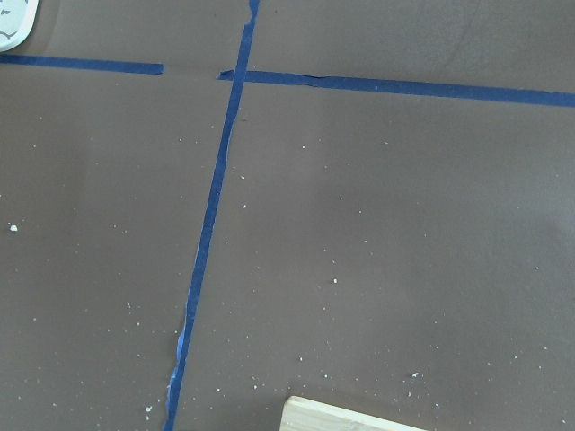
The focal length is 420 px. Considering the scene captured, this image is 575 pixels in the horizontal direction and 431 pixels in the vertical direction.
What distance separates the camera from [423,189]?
30.4 centimetres

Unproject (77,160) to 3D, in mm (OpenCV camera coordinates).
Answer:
(-191, -49, 376)

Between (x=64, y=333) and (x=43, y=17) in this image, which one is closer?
(x=64, y=333)

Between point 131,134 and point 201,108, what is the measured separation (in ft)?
0.23

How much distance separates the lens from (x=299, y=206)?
1.061ft

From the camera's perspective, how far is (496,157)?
0.968 feet

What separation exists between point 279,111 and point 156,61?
127mm

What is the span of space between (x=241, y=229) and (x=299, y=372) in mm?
117

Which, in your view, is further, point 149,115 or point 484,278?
point 149,115

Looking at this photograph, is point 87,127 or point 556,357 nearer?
point 556,357

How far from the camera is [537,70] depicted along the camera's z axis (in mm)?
297

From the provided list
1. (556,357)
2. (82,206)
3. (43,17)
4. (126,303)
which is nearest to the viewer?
(556,357)

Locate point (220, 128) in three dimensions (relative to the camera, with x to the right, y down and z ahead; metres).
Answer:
(-0.057, -0.071, 0.348)

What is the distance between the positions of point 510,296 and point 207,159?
0.818ft

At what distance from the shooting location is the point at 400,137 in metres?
0.31

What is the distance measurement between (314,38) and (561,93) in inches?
7.39

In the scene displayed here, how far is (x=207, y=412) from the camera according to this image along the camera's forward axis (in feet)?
1.04

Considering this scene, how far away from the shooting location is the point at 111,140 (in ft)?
1.22

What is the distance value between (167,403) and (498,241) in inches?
10.87

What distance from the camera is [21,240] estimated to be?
37.8cm

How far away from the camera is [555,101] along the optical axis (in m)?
0.29

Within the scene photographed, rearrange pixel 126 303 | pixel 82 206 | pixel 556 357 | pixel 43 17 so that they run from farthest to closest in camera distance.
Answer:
pixel 43 17 → pixel 82 206 → pixel 126 303 → pixel 556 357

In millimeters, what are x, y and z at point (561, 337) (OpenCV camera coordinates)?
(179, 81, 271)
